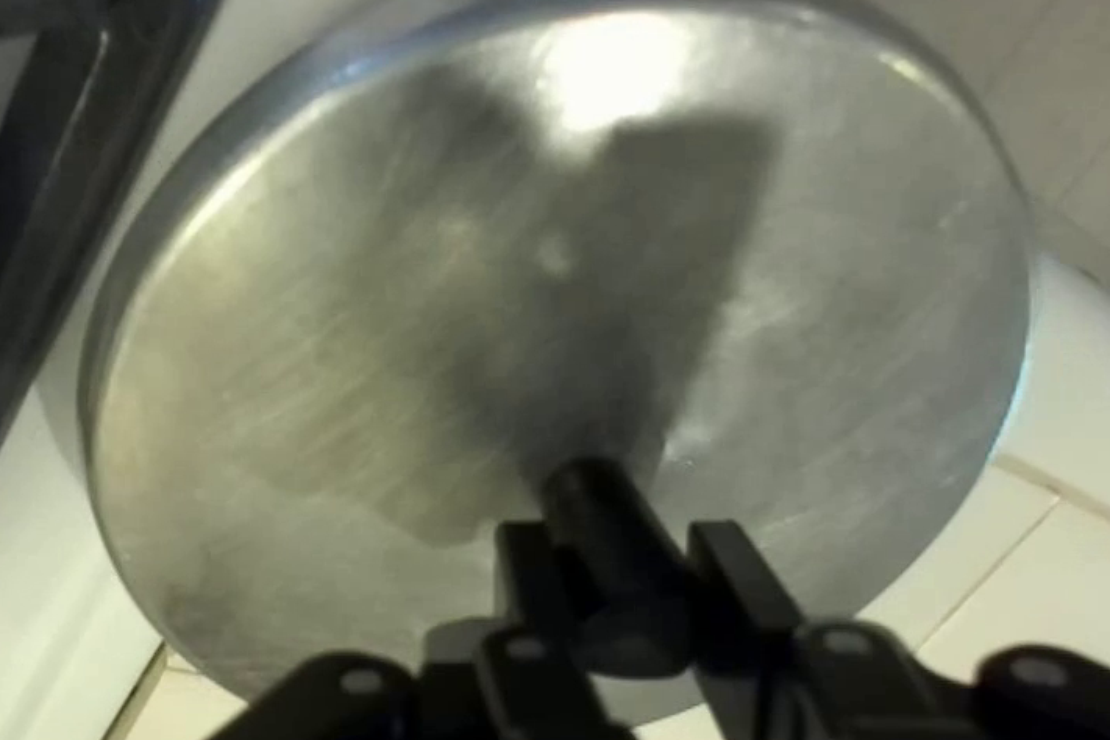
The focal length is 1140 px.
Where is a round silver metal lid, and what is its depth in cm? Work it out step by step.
Pixel: (601, 214)
Opposite edges: (87, 370), (1030, 240)
Size in the image = sqrt((1030 - 87)^2 + (370 - 240)^2) = 952 px
Actual size: about 14.0 cm
Distance from the camera = focal length * actual size / size in the image = 1140 * 14.0 / 952 = 16.8 cm
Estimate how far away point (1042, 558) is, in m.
0.306
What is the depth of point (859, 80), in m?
0.152
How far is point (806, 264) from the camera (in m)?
0.167
